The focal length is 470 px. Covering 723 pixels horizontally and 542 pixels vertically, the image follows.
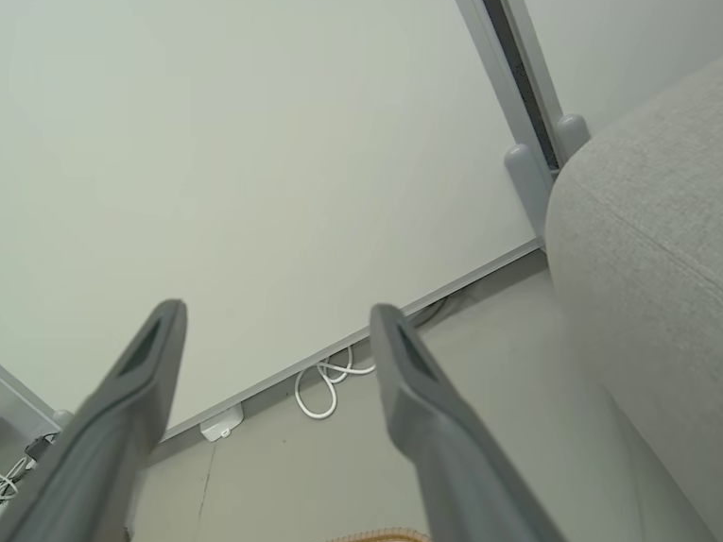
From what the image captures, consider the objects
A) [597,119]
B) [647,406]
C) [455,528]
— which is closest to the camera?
[455,528]

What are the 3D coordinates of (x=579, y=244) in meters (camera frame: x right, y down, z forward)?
(0.175, -0.021, 0.410)

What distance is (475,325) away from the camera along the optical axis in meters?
0.84

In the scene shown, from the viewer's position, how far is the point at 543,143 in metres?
0.75

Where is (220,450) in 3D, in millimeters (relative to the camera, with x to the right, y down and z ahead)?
(-288, 371, 902)

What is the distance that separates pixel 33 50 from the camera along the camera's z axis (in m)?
0.56

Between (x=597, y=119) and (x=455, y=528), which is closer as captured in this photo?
(x=455, y=528)

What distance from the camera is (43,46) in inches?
22.16

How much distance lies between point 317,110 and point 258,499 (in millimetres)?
637

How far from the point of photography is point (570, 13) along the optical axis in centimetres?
66.4

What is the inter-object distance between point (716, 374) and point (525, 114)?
0.53 m

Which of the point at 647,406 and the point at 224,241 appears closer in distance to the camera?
the point at 647,406

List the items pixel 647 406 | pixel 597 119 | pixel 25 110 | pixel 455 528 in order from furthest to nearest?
1. pixel 597 119
2. pixel 25 110
3. pixel 647 406
4. pixel 455 528

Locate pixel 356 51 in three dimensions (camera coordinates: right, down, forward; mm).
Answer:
(-9, -295, 639)

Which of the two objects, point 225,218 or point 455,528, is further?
point 225,218

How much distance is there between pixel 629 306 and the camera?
0.35 metres

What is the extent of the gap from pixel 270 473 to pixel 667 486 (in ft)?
1.86

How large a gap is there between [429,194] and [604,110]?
0.891 feet

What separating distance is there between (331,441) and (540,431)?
13.08 inches

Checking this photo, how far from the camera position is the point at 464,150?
28.68 inches

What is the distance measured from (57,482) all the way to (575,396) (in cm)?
69.0

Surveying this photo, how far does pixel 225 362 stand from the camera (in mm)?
846

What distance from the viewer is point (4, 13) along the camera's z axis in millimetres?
537
